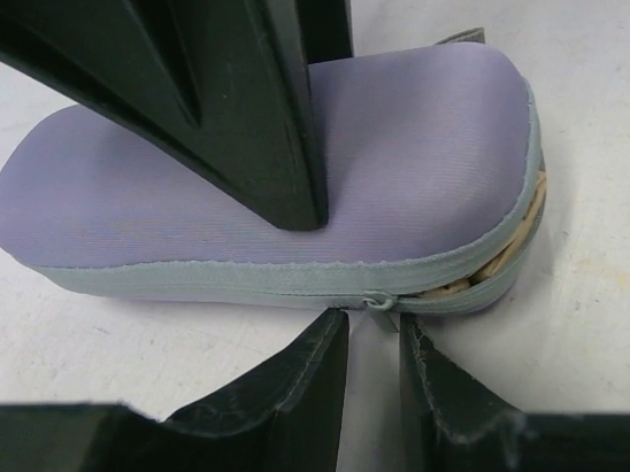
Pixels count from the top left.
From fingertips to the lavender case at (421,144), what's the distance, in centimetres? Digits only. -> 5.8
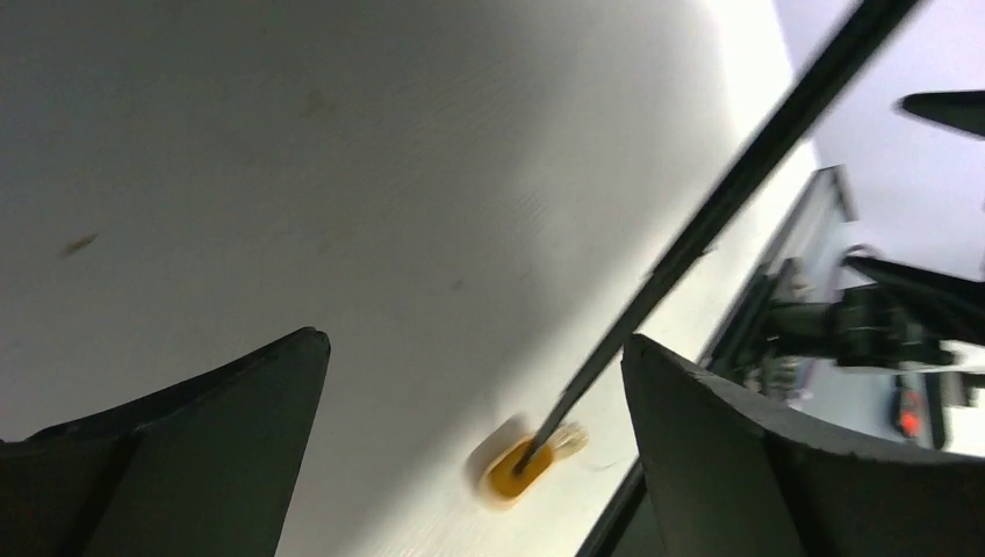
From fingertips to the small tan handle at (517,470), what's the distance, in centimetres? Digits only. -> 20.3
